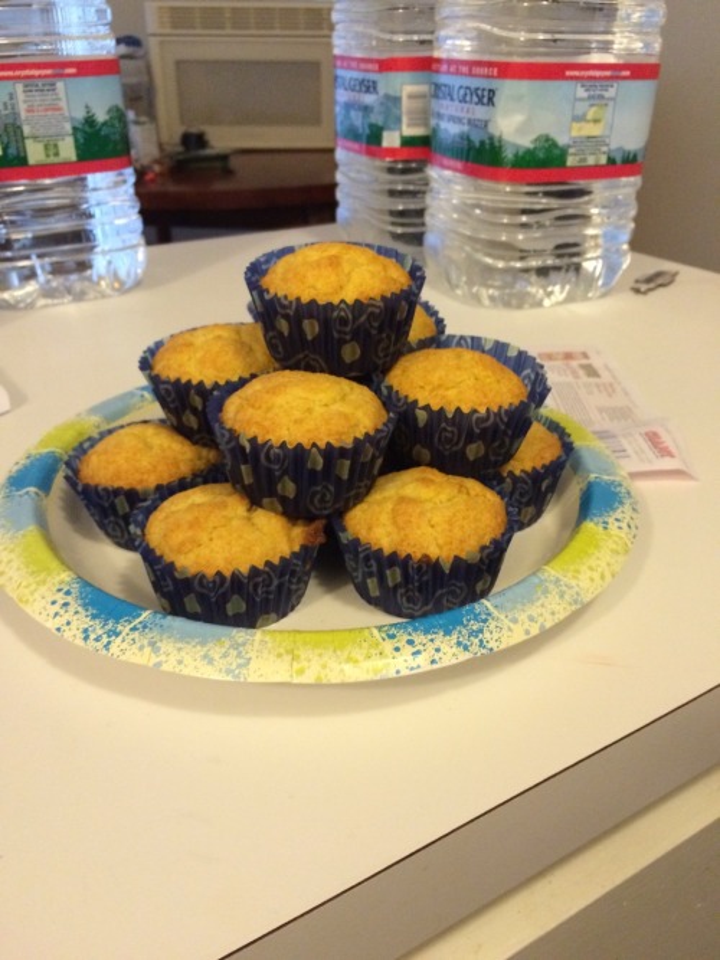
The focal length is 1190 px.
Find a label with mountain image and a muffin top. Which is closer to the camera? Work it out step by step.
Label with mountain image: at (540, 120), depth: about 71.6 cm
Muffin top: at (223, 531), depth: about 45.4 cm
Comparison: 45.4 < 71.6
Closer: muffin top
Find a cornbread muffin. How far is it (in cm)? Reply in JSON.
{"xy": [225, 556], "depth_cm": 44.5}
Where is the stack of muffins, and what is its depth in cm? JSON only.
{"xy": [330, 445], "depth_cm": 44.8}
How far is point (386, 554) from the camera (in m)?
0.44
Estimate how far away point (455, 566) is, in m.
0.45
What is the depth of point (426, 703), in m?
0.42
